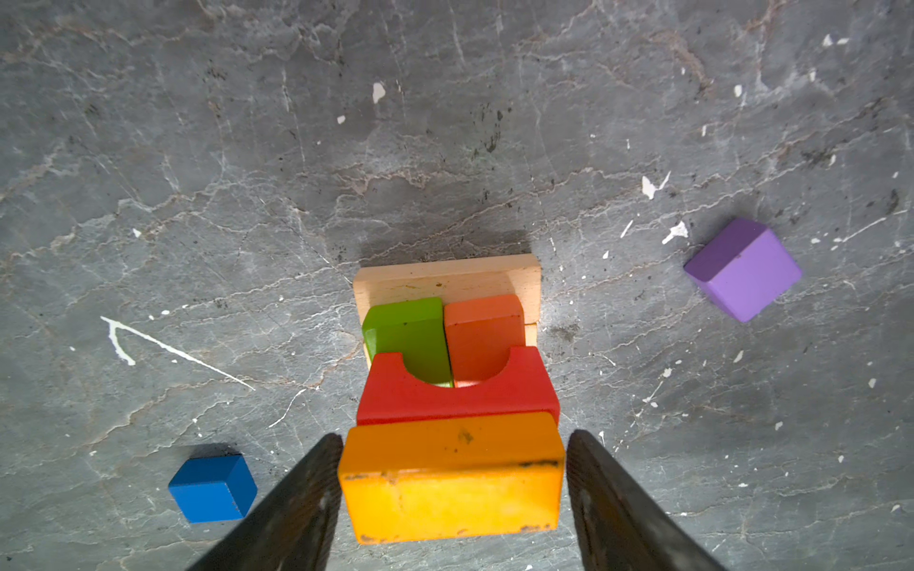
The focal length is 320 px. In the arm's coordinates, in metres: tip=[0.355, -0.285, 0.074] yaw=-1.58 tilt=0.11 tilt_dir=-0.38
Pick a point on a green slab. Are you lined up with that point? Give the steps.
Green slab: at (401, 328)
Going straight down, the gripper lands at: (454, 455)
Error right in the picture: about -0.017 m
Error up in the picture: about 0.021 m
Picture right, in the arm's axes = (cos(yaw), sin(yaw)) = (cos(-1.58), sin(-1.58)) = (-0.009, -1.000)
Picture up, in the arm's axes = (-sin(yaw), cos(yaw)) = (1.000, -0.009)
Move = error right * picture right + error up * picture up = -0.017 * (-0.009, -1.000) + 0.021 * (1.000, -0.009) = (0.021, 0.017) m
New position = tip + move = (0.355, -0.285) + (0.021, 0.017) = (0.376, -0.268) m
Distance to move = sqrt(0.021^2 + 0.017^2) = 0.027 m
Lined up (within 0.02 m)? 0.027 >= 0.02, so no
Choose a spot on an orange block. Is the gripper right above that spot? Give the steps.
Orange block: at (483, 324)
Going straight down, the gripper lands at: (454, 455)
Error right in the picture: about 0.013 m
Error up in the picture: about 0.022 m
Picture right, in the arm's axes = (cos(yaw), sin(yaw)) = (cos(-1.58), sin(-1.58)) = (-0.009, -1.000)
Picture up, in the arm's axes = (-sin(yaw), cos(yaw)) = (1.000, -0.009)
Move = error right * picture right + error up * picture up = 0.013 * (-0.009, -1.000) + 0.022 * (1.000, -0.009) = (0.022, -0.013) m
New position = tip + move = (0.355, -0.285) + (0.022, -0.013) = (0.377, -0.298) m
Distance to move = sqrt(0.022^2 + (-0.013)^2) = 0.026 m
Lined up (within 0.02 m)? 0.026 >= 0.02, so no
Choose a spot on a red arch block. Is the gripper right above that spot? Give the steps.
Red arch block: at (398, 399)
Going straight down, the gripper lands at: (454, 455)
Error right in the picture: about -0.017 m
Error up in the picture: about 0.012 m
Picture right, in the arm's axes = (cos(yaw), sin(yaw)) = (cos(-1.58), sin(-1.58)) = (-0.009, -1.000)
Picture up, in the arm's axes = (-sin(yaw), cos(yaw)) = (1.000, -0.009)
Move = error right * picture right + error up * picture up = -0.017 * (-0.009, -1.000) + 0.012 * (1.000, -0.009) = (0.012, 0.017) m
New position = tip + move = (0.355, -0.285) + (0.012, 0.017) = (0.367, -0.268) m
Distance to move = sqrt(0.012^2 + 0.017^2) = 0.021 m
Lined up (within 0.02 m)? 0.021 >= 0.02, so no
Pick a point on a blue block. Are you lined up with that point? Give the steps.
Blue block: at (214, 488)
Going straight down, the gripper lands at: (454, 455)
Error right in the picture: about -0.121 m
Error up in the picture: about -0.076 m
Picture right, in the arm's axes = (cos(yaw), sin(yaw)) = (cos(-1.58), sin(-1.58)) = (-0.009, -1.000)
Picture up, in the arm's axes = (-sin(yaw), cos(yaw)) = (1.000, -0.009)
Move = error right * picture right + error up * picture up = -0.121 * (-0.009, -1.000) + (-0.076) * (1.000, -0.009) = (-0.075, 0.122) m
New position = tip + move = (0.355, -0.285) + (-0.075, 0.122) = (0.280, -0.163) m
Distance to move = sqrt((-0.075)^2 + 0.122^2) = 0.143 m
Lined up (within 0.02 m)? 0.143 >= 0.02, so no
